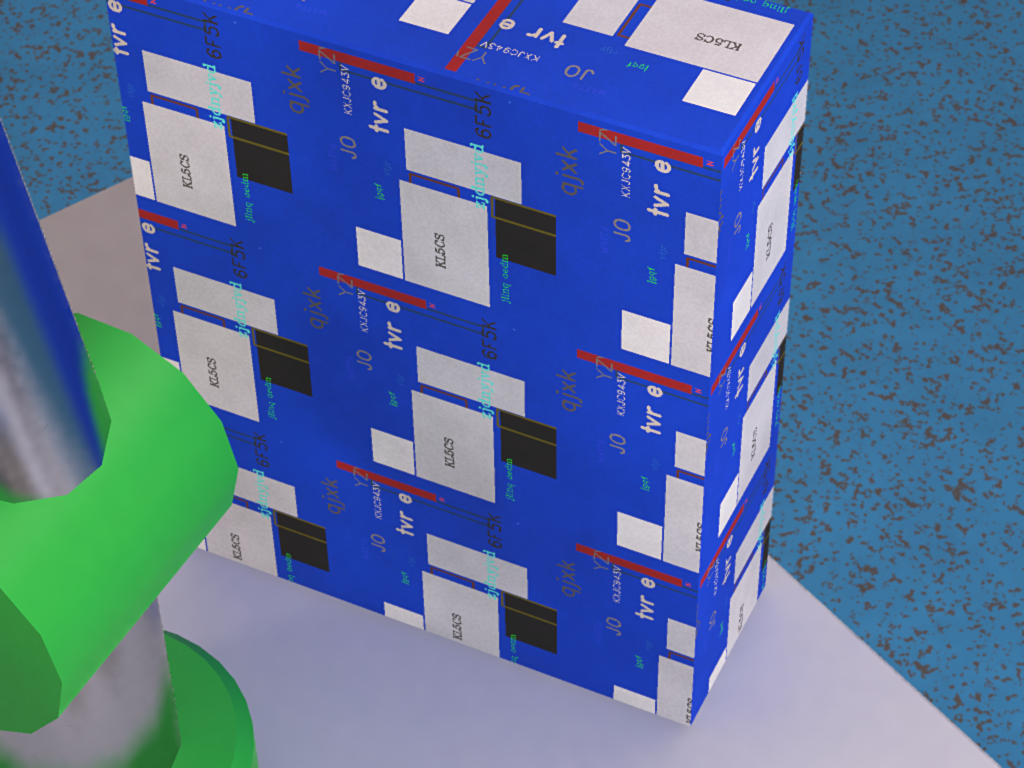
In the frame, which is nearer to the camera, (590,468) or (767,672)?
(590,468)

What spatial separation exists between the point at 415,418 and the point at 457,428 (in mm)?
12

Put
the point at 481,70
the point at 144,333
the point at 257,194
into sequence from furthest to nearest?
the point at 144,333 → the point at 257,194 → the point at 481,70

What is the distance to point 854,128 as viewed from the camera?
1885mm

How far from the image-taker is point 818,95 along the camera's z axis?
6.273ft

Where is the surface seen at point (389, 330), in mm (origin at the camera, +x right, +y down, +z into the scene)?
(-31, -13, 655)

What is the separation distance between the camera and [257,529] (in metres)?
0.739

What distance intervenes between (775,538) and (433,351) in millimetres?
979

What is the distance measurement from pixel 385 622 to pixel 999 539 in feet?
3.053

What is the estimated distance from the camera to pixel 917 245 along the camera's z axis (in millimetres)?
1796

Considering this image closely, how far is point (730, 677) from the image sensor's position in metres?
0.723

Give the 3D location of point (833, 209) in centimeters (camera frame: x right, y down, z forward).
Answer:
(22.4, -12.2, 182.3)

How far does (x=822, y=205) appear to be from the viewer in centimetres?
182.6

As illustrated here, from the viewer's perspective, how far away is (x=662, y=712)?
0.711 meters

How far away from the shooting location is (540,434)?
0.656 meters

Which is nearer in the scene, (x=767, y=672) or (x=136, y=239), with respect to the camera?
(x=767, y=672)

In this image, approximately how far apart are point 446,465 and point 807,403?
3.381ft
